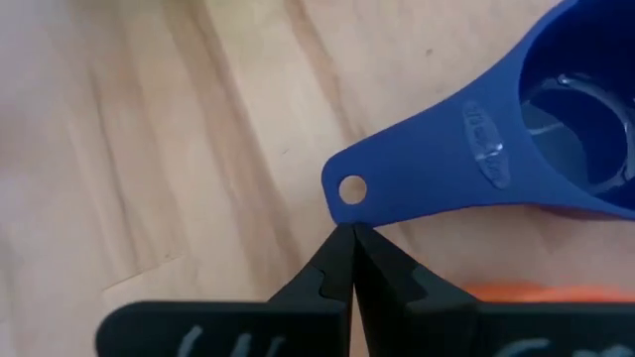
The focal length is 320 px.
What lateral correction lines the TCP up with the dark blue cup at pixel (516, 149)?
right: 4.0 centimetres
